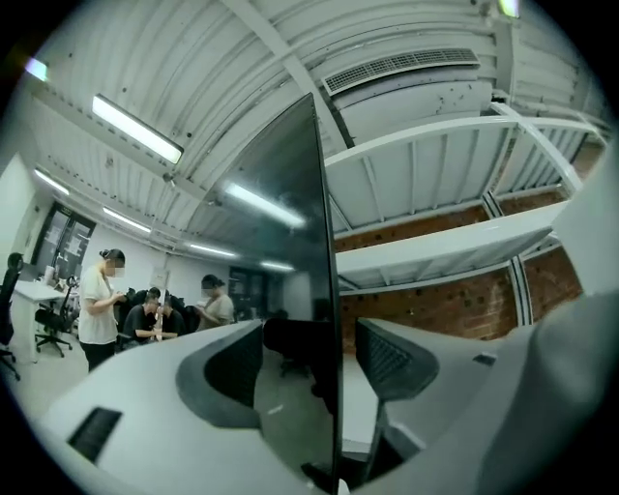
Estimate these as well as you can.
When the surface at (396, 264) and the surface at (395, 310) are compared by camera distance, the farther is the surface at (395, 310).
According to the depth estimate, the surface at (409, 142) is 408 millimeters from the camera.
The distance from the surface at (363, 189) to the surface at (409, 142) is 300 millimeters.
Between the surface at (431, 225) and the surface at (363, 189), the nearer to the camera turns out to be the surface at (363, 189).
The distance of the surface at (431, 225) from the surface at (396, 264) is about 792 millimeters.
